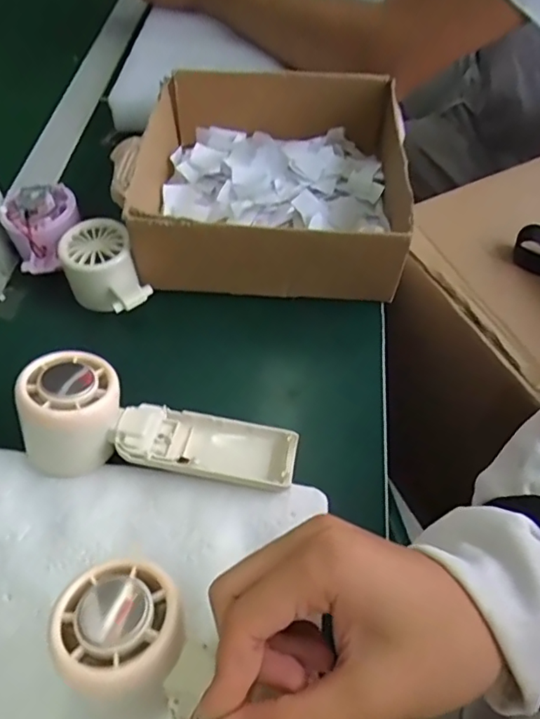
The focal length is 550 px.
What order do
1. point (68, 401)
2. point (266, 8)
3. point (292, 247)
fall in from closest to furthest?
point (68, 401)
point (292, 247)
point (266, 8)

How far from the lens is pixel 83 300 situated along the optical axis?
0.419 meters

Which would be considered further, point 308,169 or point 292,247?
point 308,169

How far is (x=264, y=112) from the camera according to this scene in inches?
20.94

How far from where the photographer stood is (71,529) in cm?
31.7

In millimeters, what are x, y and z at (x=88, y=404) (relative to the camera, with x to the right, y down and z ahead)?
(-103, 26, 309)

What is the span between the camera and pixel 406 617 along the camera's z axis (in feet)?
0.686

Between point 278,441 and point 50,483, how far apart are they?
0.461 ft

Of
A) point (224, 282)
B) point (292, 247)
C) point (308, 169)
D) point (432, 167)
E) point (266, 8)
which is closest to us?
point (292, 247)

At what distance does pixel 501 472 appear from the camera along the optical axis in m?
0.318

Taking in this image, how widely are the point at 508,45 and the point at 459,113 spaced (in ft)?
0.663

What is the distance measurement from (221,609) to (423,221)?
376 mm

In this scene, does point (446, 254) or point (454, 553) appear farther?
point (446, 254)

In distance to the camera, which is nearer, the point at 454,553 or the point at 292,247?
the point at 454,553

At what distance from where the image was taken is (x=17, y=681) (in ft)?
0.888

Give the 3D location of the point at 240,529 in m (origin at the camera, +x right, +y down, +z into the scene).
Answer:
(-0.017, 0.098, 0.315)

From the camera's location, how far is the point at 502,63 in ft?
1.996

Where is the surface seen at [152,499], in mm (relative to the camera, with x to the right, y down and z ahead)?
(-70, 84, 327)

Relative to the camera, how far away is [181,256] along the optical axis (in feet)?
1.299

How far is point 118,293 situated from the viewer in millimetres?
400

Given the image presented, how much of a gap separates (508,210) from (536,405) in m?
0.278

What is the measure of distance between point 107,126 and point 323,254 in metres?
0.284

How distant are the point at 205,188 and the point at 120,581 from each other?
0.326m
